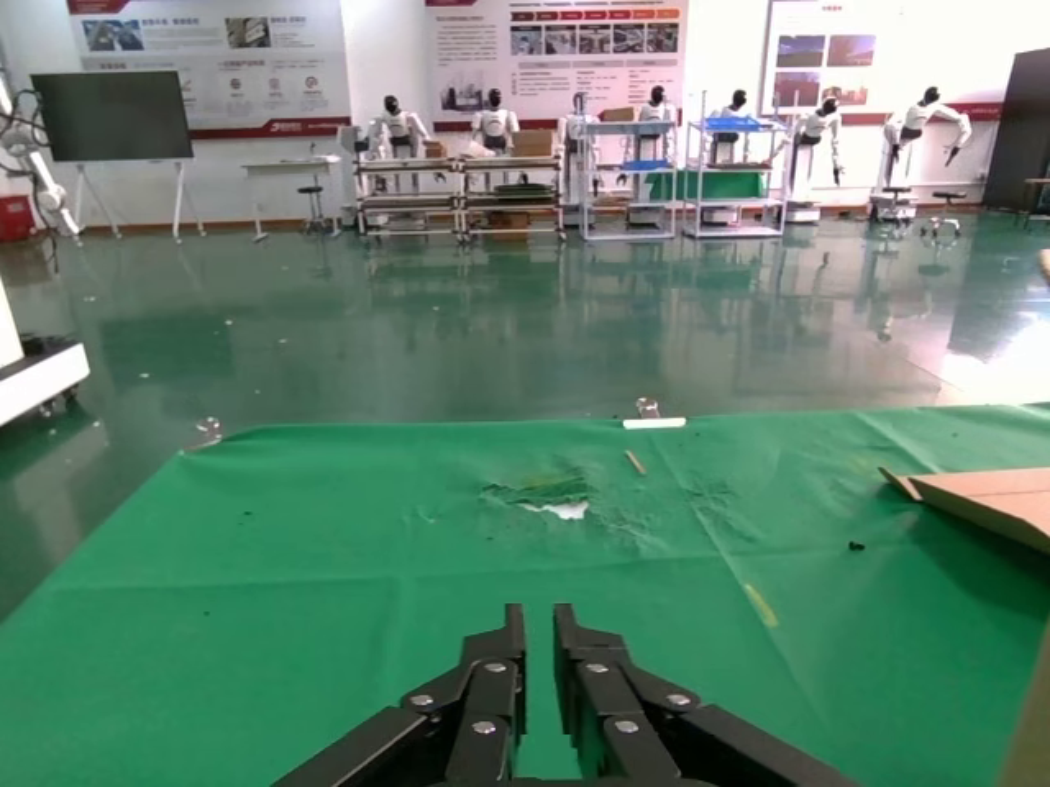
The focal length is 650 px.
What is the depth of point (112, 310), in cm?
354.8
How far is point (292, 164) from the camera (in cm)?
527.9
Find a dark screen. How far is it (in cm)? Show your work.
Location: (114, 115)
Edges: (111, 73), (113, 160)
Size in pixels = sqrt((113 - 111)**2 + (160 - 73)**2) = 87 px
Actual size ~ 64.8 cm
Depth = focal length * actual size / size in pixels = 650 * 64.8 / 87 = 484.1 cm
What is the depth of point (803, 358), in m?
2.784
